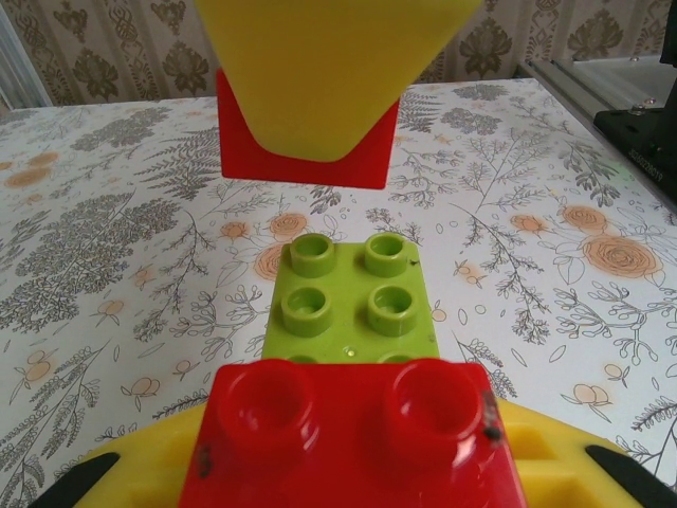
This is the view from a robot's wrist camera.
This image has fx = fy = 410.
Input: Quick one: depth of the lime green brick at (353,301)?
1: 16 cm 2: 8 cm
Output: 2
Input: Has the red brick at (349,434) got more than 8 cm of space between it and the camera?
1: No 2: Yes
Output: 1
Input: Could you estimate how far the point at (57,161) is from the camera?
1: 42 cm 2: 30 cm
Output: 1
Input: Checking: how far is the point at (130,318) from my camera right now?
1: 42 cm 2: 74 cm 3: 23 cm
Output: 3
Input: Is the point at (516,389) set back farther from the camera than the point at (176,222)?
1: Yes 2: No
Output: 2
